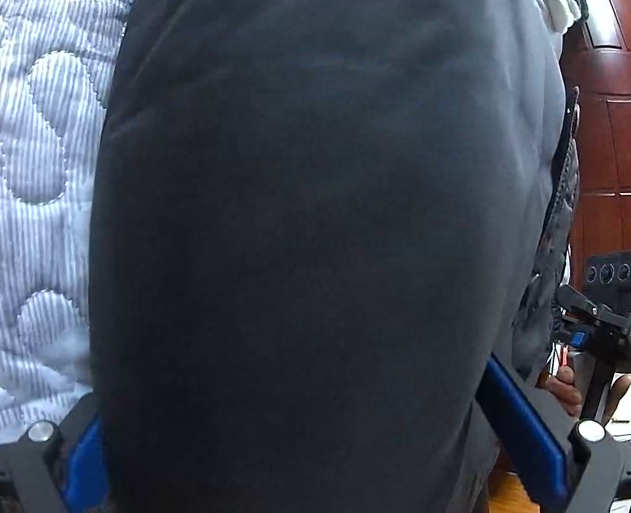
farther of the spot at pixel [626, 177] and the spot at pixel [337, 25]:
The spot at pixel [626, 177]
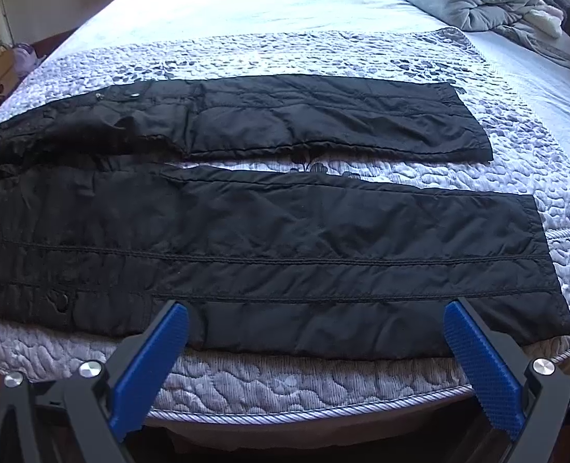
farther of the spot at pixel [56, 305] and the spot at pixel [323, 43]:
The spot at pixel [323, 43]
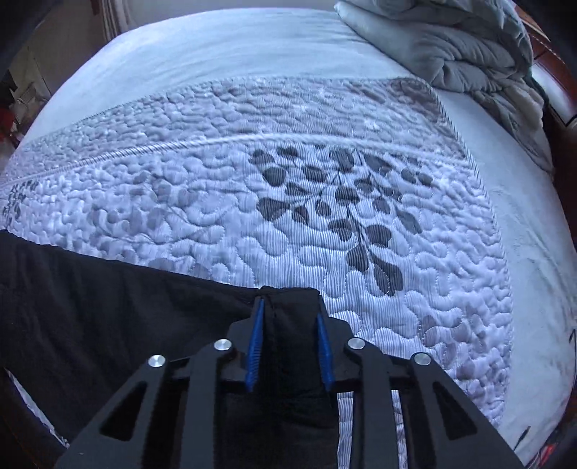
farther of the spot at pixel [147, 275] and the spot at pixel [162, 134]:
The spot at pixel [162, 134]
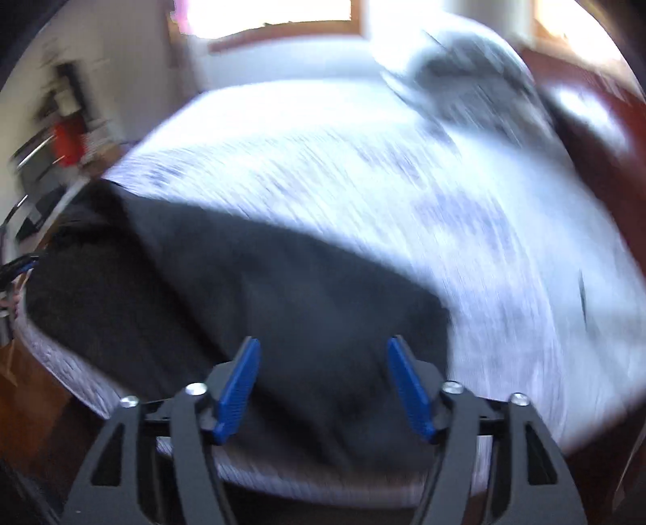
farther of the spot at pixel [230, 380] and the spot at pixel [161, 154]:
The spot at pixel [161, 154]
